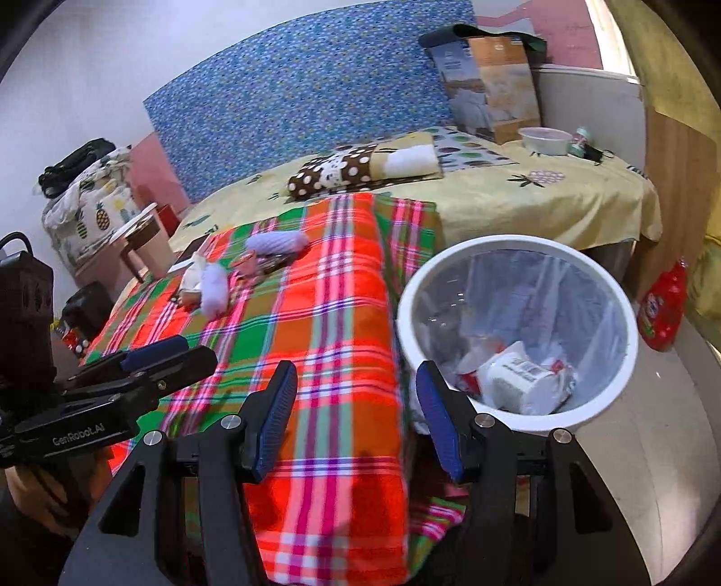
Could you estimate how far the cup located at <518, 383> is from the camera?
Options: 0.115 m | 0.575 m | 0.196 m | 0.336 m
=> 0.196 m
How far into the scene is the point at <321, 187>, counting from the camera?
Options: 1.201 m | 0.808 m | 0.543 m | 0.365 m
=> 0.808 m
checking depth order, the point at <302, 505> or the point at <587, 260> nearer the camera?
Options: the point at <302, 505> | the point at <587, 260>
=> the point at <302, 505>
Which object lies further away from the lens, the point at <137, 319> or the point at <319, 418>?
Options: the point at <137, 319> | the point at <319, 418>
=> the point at <137, 319>
Check: the point at <153, 111> nearer than 2 m to camera?
Options: No | Yes
=> Yes
How far is the point at <167, 98> from where the picture was taken?
Options: 0.500 m | 2.001 m | 1.001 m
=> 1.001 m
Measure how far the cup located at <518, 383> and the point at <321, 187> are from each other.
Options: 0.778 m | 2.624 m | 1.750 m | 1.167 m
=> 0.778 m
